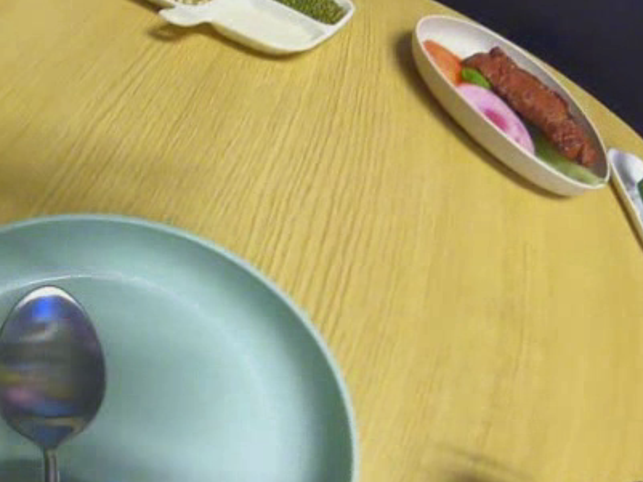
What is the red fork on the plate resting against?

It's a silver spoon, not a red fork, and it lies on the plate.

Is point (283, 80) more in the foreground than the pale green plate at (254, 345)? Format: JSON

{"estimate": false}

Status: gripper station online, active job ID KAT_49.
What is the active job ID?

The active job ID is KAT_49.

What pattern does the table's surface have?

Wood grain

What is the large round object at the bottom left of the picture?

A pale green plate

